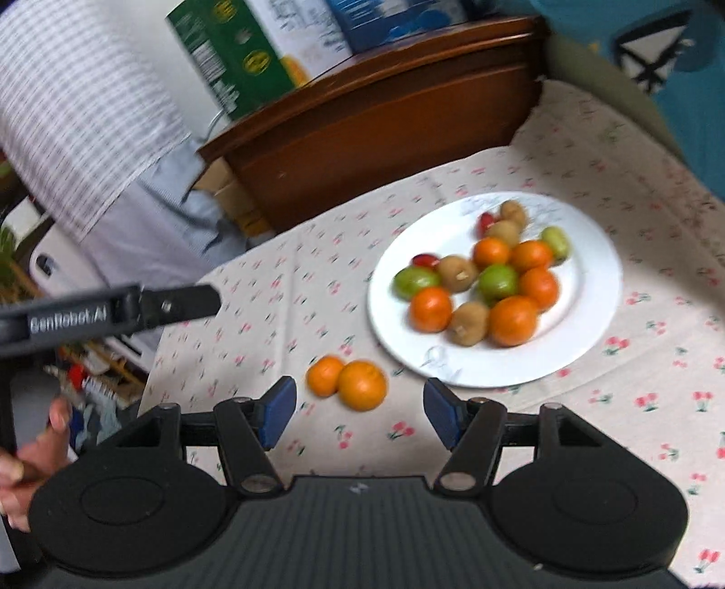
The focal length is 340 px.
Q: If a marble started at the fruit plate seen at x=590, y=279 and rolled straight toward the right edge of the photo, would it cross the photo's centre line?
A: no
Q: Suppose the planner flips the frame vertically. Which side, left or right, holds the fruit plate seen at x=590, y=279?
A: right
Q: If one were laid flat on top of the other, which could completely hide the other from above, the tan round fruit seen at x=466, y=328 or the fruit plate seen at x=590, y=279?
A: the fruit plate
